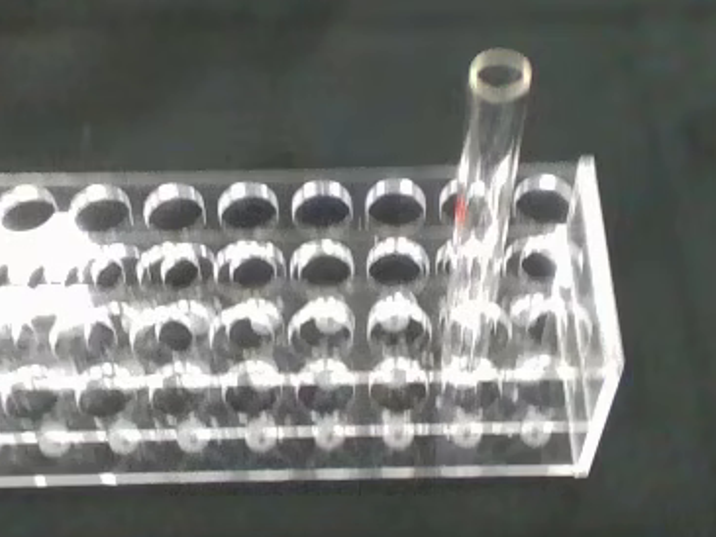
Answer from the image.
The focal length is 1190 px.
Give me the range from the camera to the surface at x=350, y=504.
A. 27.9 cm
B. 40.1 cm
B
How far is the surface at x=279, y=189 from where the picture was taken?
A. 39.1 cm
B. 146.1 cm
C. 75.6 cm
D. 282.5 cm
A
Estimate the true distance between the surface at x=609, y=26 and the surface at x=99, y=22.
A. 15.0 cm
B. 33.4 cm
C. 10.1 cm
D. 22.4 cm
D
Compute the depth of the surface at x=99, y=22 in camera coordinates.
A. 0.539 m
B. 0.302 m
A
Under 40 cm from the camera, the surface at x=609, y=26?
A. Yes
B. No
B
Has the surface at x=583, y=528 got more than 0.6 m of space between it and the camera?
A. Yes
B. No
B
